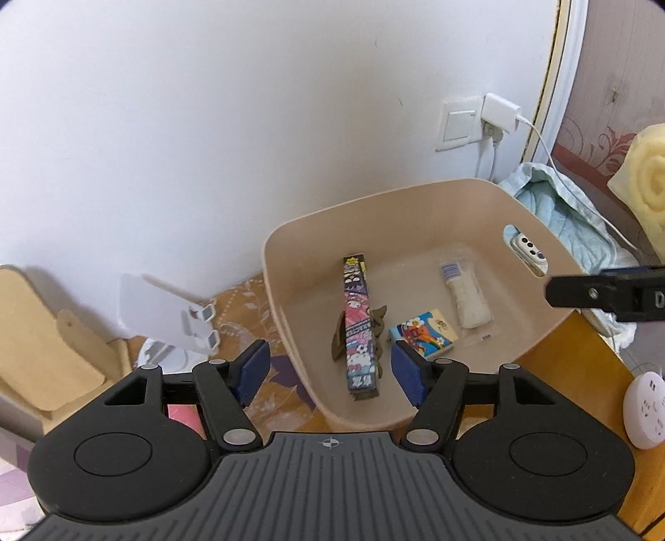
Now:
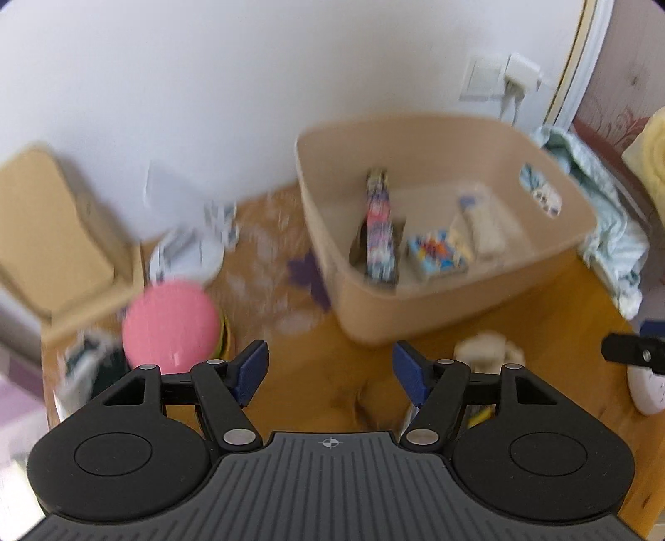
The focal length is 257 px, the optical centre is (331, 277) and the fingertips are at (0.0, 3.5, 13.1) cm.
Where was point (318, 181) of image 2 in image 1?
[290, 283]
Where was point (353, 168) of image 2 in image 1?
[327, 260]
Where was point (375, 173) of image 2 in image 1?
[351, 262]
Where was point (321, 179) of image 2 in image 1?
[293, 280]
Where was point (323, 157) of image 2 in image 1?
[294, 255]
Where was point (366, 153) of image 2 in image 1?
[340, 241]
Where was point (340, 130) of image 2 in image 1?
[309, 223]
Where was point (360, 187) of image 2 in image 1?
[336, 277]
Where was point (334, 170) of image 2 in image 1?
[307, 266]
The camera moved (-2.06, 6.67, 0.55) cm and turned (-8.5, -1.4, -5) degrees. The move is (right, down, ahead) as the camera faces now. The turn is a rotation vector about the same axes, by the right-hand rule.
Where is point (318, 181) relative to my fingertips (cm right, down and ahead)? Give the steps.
Match in image 1: (290, 283)
Lens distortion: small
Corrected for the turn = (290, 283) rotated by (8.5, 1.4, 5) degrees = (297, 241)
Disparity in y = 241 - 181 = 60 px
Pixels from centre = 241 - 277 = -36 px
Depth = (focal length × move down - pixels from centre × move ahead) / disparity = (257 × 6.67 - (-36) × 0.55) / 60 = (1714.19 - (-19.8)) / 60 = 1733.99 / 60 = 28.9 cm
Right of the camera ≈ -1.5 cm
Down from the camera ≈ -11.3 cm
From the fingertips = (right, down, depth) - fingertips = (-1.5, -11.3, 28.9) - (0.0, 3.5, 13.1) = (-1.5, -14.8, 15.8) cm
Would the fingertips close on that exact spot? no
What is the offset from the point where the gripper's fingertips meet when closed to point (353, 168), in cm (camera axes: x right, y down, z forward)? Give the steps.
Match in image 1: (327, 260)
Lens distortion: too large to triangulate
Estimated depth ≈ 29.5 cm
Right of the camera ≈ 2.7 cm
Down from the camera ≈ -13.3 cm
From the fingertips = (right, down, depth) - fingertips = (2.7, -13.3, 29.5) - (0.0, 3.5, 13.1) = (2.7, -16.8, 16.4) cm
Would the fingertips close on that exact spot? no
